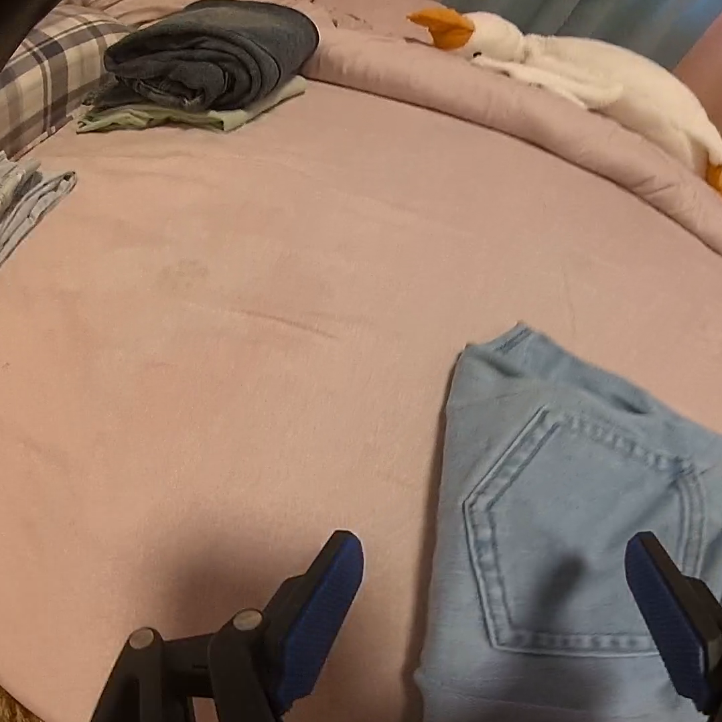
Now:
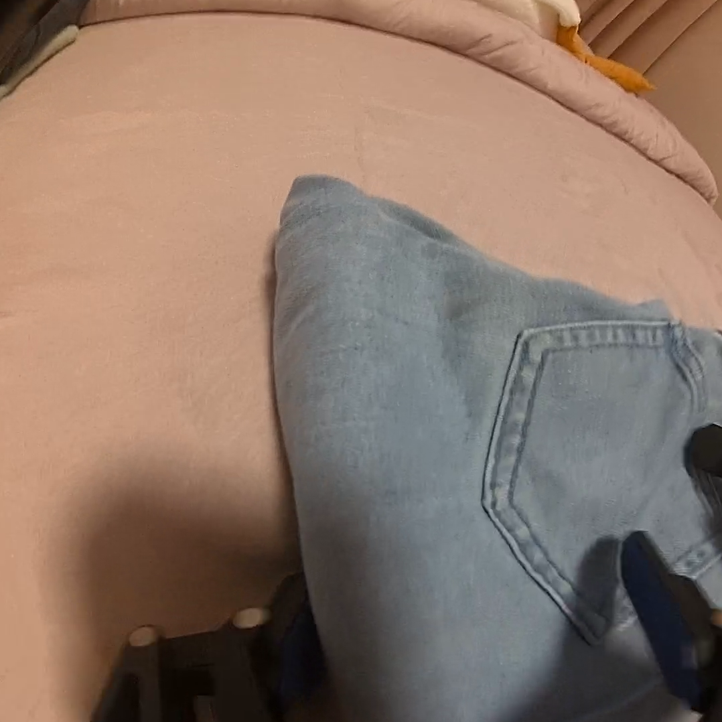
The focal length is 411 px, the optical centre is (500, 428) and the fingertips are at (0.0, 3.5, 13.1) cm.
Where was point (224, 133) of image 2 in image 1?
[470, 258]
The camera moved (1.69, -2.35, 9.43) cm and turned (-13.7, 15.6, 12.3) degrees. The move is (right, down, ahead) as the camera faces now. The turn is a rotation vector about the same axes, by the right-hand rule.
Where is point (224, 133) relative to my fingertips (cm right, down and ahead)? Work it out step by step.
Match in image 1: (470, 258)
Lens distortion: too large to triangulate
Depth by eye ≈ 12.6 cm
Right of the camera ≈ -13.5 cm
Down from the camera ≈ -14.4 cm
Offset = (right, down, depth) - fingertips = (-13.5, -14.4, 12.6) - (0.0, 3.5, 13.1) = (-13.5, -17.9, -0.5) cm
Is that point where the fingertips would close? no
